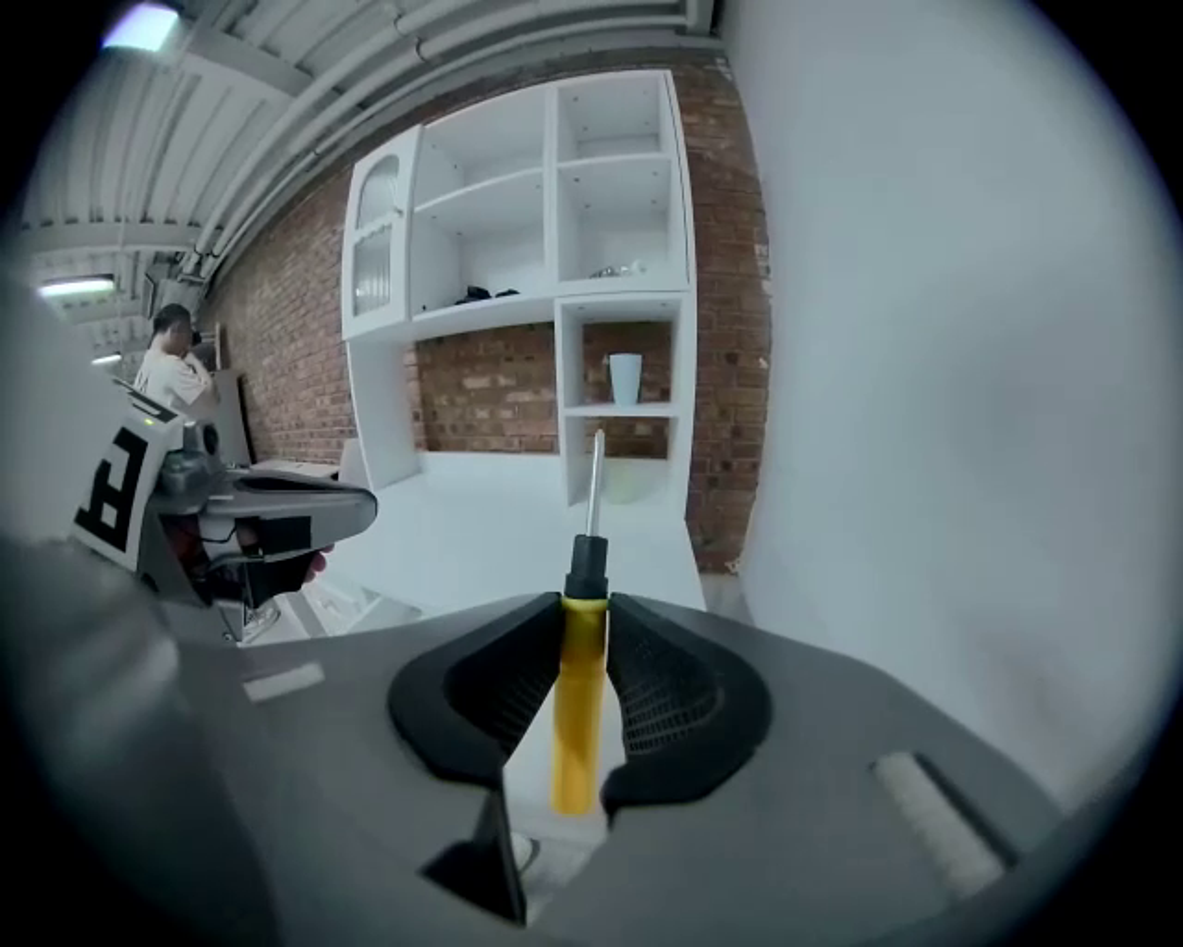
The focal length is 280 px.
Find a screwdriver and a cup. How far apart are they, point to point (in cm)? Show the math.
Screwdriver: at (579, 694), depth ≈ 10.1 cm
Cup: at (627, 378), depth ≈ 66.7 cm
Offset in the image plane ≈ 33.3 cm
Depth offset = 66.7 - 10.1 = 56.6 cm
Total distance = √(offset in the image plane² + depth offset²) = √(33.3² + 56.6²) = 65.7 cm
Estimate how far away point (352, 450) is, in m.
1.157
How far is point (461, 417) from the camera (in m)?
1.040
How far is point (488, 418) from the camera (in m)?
1.023
